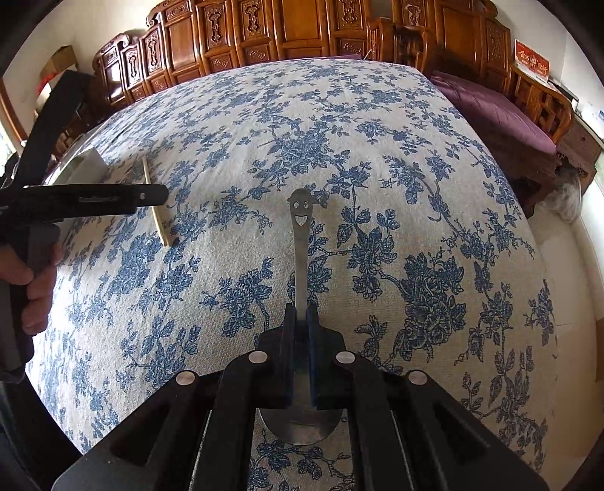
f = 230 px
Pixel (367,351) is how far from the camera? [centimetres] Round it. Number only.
12
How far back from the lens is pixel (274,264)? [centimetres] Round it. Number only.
15
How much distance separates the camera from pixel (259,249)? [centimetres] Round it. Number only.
16
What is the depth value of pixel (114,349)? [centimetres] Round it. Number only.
13
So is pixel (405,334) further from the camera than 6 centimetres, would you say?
Yes
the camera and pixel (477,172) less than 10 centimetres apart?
No
